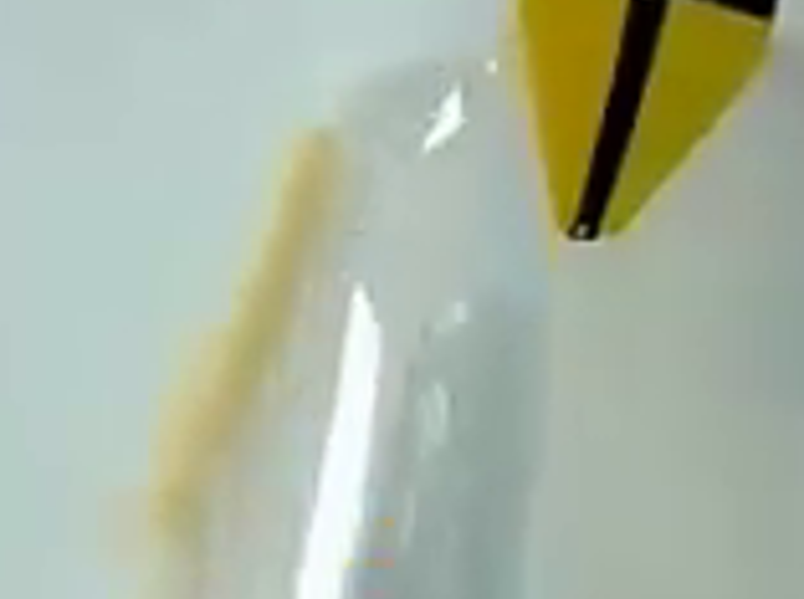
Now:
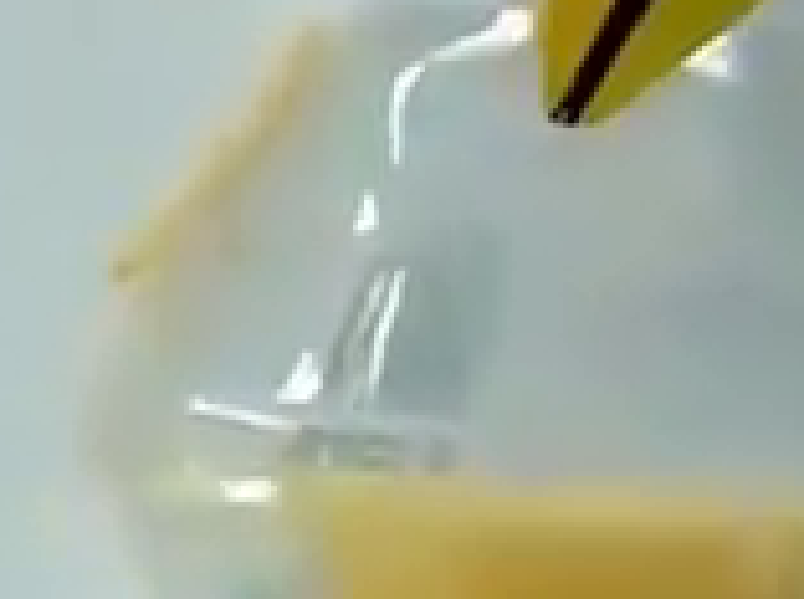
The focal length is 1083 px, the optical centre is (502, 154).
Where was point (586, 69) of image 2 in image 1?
[593, 177]
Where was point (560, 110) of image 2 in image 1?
[577, 227]
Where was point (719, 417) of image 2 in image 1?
[793, 470]
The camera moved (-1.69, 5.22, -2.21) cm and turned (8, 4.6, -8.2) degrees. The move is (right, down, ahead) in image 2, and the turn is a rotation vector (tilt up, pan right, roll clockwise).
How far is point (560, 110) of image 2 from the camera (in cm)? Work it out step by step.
Match in image 1: (577, 227)
Lens distortion: small
Without the rotation = (577, 227) rotated by (-8, -4.6, 8.2) degrees = (468, 385)
Shift in y = 385 - 110 = 275 px
Pixels from centre = 385 - 154 = 231 px
Depth = (focal length * move down - pixels from centre * move ahead) / shift = (1083 * 5.22 - 231 * (-2.21)) / 275 = (5653.26 - (-510.51)) / 275 = 6163.77 / 275 = 22.4 cm
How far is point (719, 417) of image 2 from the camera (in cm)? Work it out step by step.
Match in image 1: (793, 470)
Lens distortion: too large to triangulate
Depth ≈ 25.8 cm
